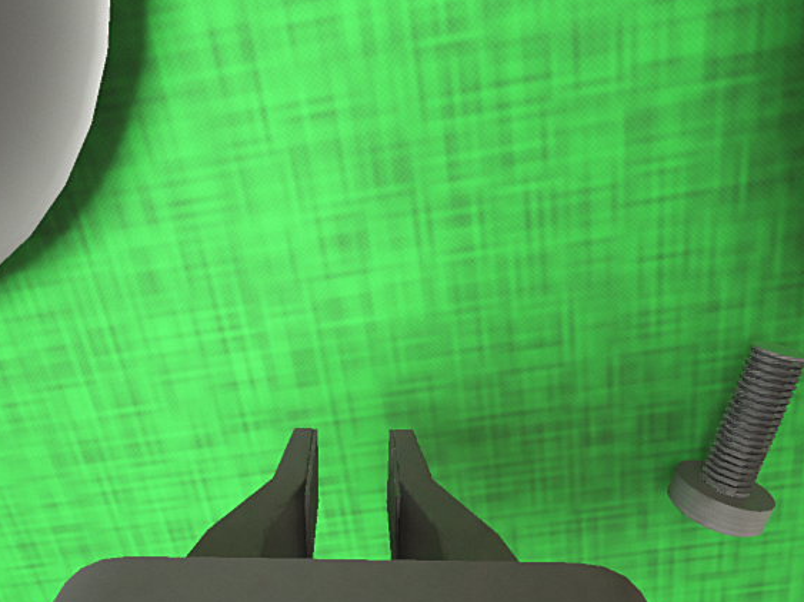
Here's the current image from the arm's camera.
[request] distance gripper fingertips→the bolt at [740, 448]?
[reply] roughly 99 millimetres
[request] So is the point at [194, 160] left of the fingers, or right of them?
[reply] left
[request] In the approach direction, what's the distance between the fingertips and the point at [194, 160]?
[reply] roughly 41 millimetres
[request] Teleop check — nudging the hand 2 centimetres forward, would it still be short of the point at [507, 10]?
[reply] yes
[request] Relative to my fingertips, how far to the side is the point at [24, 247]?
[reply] 82 millimetres left
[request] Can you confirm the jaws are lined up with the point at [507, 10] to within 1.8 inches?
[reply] no
